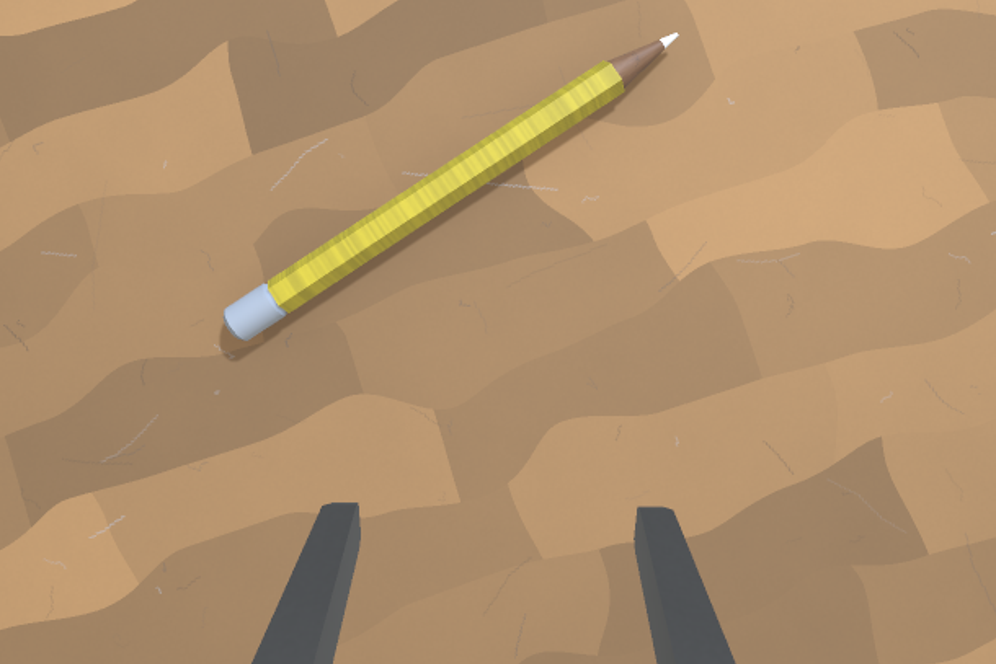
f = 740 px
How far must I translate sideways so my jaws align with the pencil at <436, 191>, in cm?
Looks like 1.3 cm left.
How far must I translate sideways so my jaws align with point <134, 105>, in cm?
Looks like 8.1 cm left.
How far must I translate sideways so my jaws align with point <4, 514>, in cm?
Looks like 10.6 cm left.
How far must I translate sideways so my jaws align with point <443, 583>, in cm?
Looks like 1.3 cm left.
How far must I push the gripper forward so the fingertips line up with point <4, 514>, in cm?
4.4 cm.
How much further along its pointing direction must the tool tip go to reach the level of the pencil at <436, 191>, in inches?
2.6 in along the approach axis.
